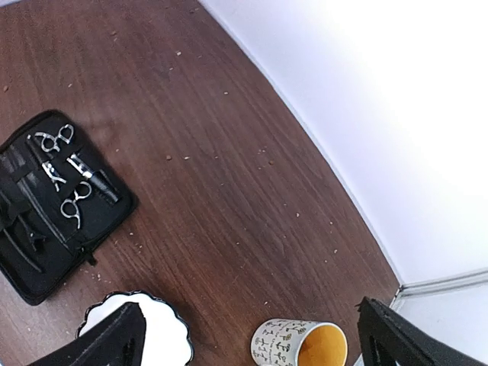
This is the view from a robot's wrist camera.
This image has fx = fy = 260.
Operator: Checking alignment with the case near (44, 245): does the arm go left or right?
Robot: left
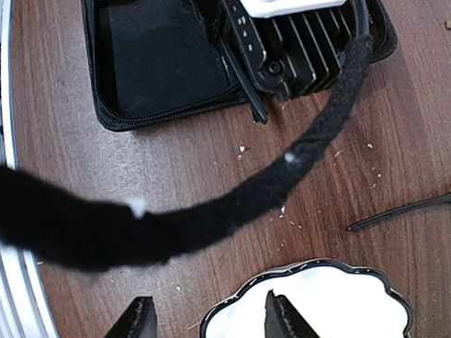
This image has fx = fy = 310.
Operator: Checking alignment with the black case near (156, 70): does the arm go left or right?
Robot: left
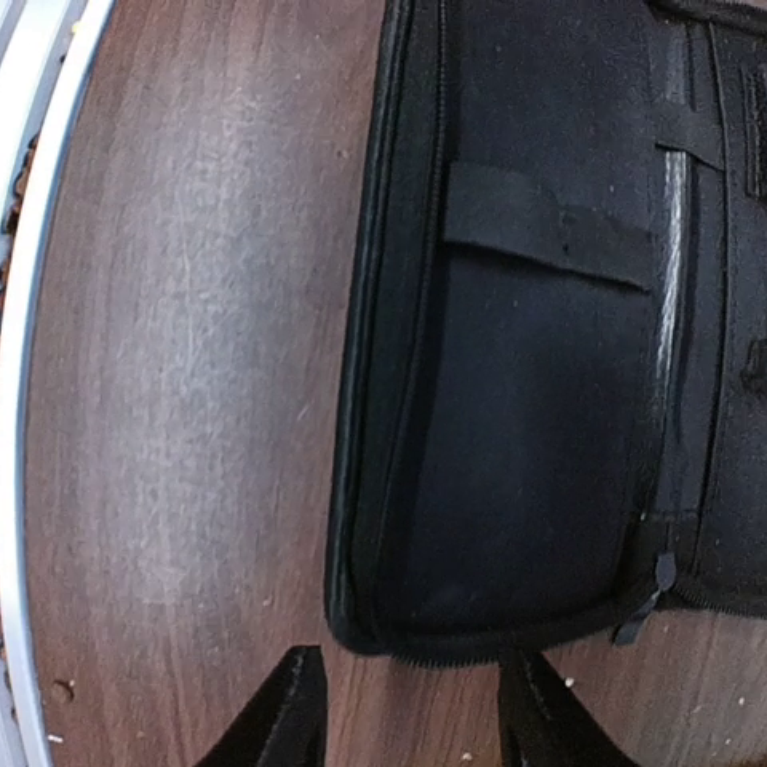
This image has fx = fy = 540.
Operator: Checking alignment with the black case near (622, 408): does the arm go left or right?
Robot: right
